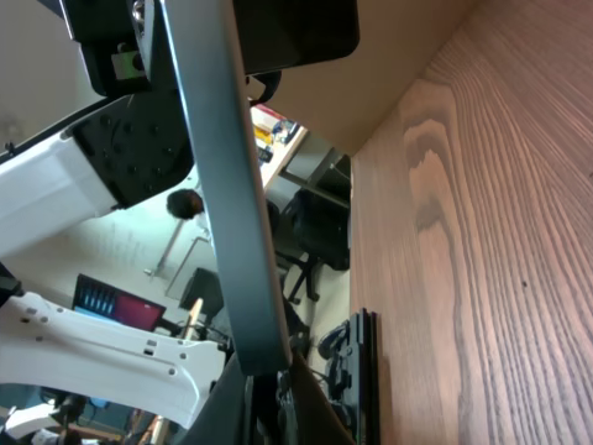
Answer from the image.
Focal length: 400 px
Question: Using depth, how far is pixel (x=122, y=329) from pixel (x=423, y=105)? No need to be exact.
Answer: about 0.50 m

Question: Depth-wise, pixel (x=423, y=105) or pixel (x=528, y=242): which comes first?
Answer: pixel (x=528, y=242)

Question: Please determine whether pixel (x=361, y=371) is closer to the camera than pixel (x=183, y=383). (Y/N)
Answer: N

Question: Find the distance between pixel (x=418, y=385) and the camera. No need to be exact.
Answer: about 0.37 m

